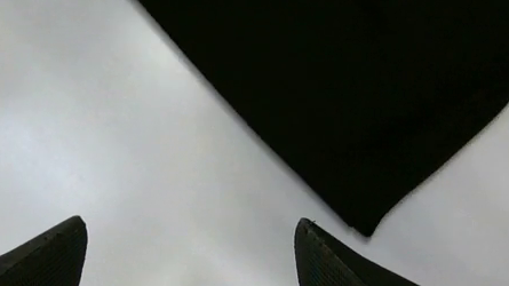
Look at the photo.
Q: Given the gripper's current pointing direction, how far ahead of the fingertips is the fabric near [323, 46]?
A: about 195 mm
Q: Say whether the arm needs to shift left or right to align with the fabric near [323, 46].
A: right
